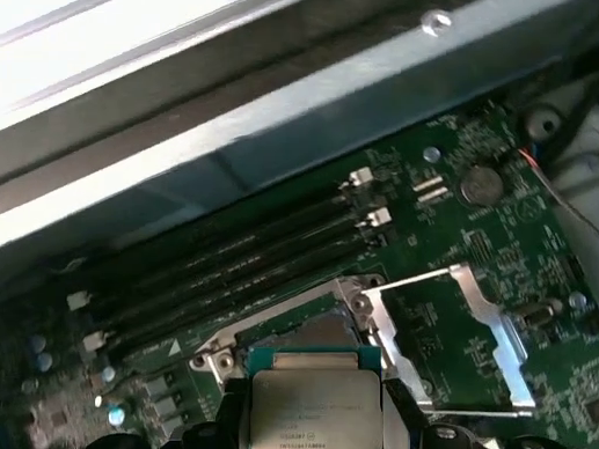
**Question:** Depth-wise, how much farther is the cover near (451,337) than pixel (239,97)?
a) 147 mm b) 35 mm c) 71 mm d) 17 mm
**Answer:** a

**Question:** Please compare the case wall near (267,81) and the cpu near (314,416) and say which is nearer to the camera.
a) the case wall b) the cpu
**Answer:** a

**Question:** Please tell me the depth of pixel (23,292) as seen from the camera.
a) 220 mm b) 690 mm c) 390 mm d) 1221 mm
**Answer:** a

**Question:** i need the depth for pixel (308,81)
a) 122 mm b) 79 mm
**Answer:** b

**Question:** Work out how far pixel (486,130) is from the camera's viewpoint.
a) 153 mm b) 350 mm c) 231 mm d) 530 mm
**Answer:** c

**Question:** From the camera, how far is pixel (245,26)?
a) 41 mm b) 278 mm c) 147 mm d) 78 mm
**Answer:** d

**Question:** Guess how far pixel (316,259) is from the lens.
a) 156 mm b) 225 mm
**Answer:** b

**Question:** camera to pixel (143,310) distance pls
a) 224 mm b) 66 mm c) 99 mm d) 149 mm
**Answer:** a

